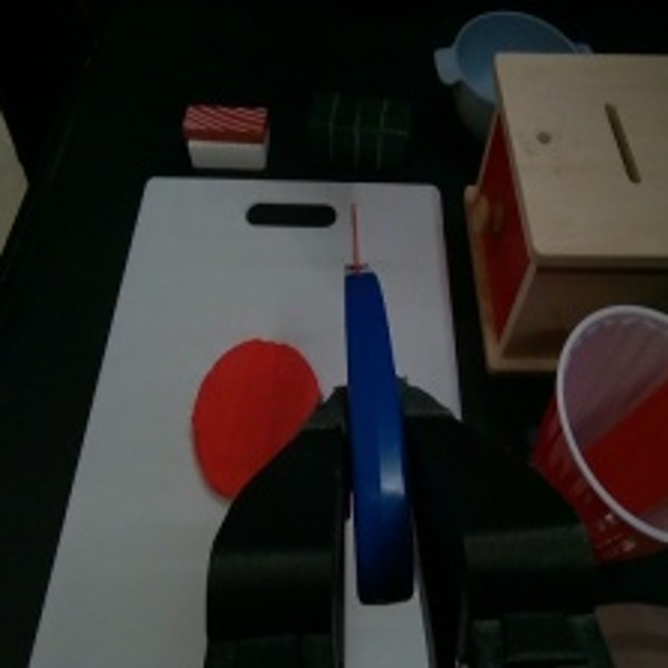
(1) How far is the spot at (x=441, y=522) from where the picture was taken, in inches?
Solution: about 3.4 inches
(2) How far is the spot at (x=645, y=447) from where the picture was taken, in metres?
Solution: about 0.269 metres
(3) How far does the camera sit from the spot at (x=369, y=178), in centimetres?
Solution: about 46.3 centimetres
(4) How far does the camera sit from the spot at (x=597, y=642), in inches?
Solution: about 2.7 inches
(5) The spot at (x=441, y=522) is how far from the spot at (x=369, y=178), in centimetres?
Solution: about 40.2 centimetres
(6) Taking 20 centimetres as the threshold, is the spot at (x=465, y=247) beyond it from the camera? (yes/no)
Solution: yes
